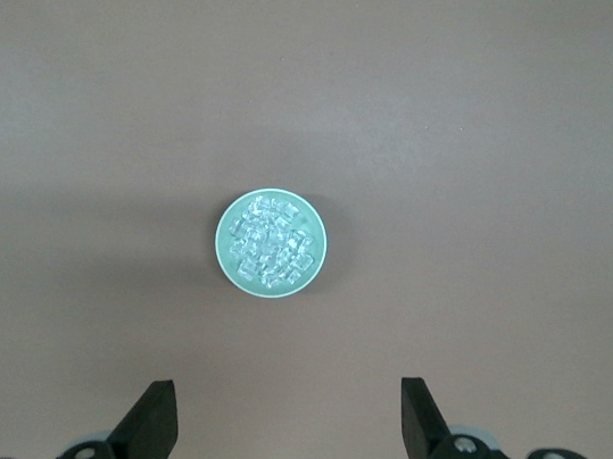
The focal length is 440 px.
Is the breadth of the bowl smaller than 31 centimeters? Yes
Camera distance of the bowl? Looks like 56.6 centimeters.
